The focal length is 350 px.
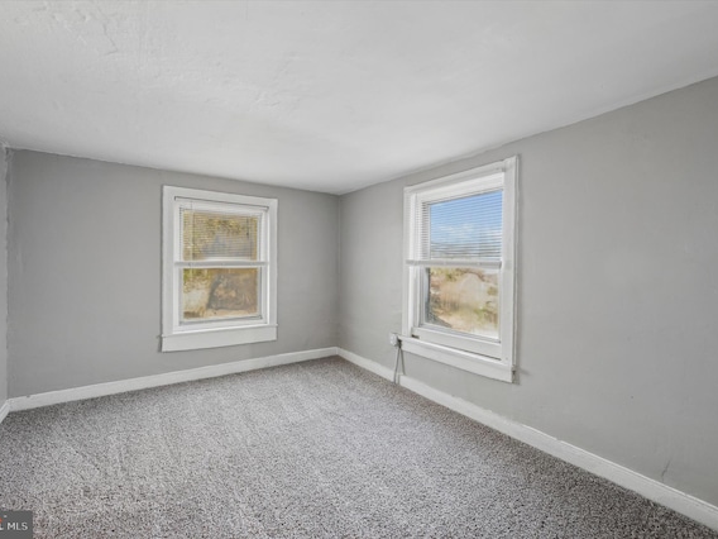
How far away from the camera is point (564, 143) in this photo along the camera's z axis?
2259mm

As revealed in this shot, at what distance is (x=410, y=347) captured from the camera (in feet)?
11.1

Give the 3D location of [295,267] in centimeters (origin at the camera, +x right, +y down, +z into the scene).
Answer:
(-76, -2, 413)

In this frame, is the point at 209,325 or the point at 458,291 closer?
the point at 458,291

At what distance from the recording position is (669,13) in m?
1.28

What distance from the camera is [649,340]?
1906 millimetres

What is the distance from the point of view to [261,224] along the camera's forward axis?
3.97 m

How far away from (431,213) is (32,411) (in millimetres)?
3710

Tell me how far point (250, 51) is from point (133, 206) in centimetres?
237

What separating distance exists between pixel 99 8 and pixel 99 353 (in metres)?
2.83

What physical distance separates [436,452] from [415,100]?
2.14 meters

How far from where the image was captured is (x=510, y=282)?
2539mm

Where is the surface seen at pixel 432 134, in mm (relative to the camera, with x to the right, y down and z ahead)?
(508, -930, 2447)

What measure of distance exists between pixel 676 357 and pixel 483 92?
1.66 metres

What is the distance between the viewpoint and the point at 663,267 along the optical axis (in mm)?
1853

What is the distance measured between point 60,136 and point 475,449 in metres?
3.60

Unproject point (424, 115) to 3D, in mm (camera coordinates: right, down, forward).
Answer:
(392, -930, 2143)

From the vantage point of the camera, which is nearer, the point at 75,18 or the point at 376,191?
the point at 75,18

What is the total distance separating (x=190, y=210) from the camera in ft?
11.6

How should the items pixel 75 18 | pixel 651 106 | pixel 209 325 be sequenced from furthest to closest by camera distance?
pixel 209 325 > pixel 651 106 > pixel 75 18

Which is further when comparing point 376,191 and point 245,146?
point 376,191

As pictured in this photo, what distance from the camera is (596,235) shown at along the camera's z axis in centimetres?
212

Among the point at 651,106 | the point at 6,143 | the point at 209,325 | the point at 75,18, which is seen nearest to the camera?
the point at 75,18
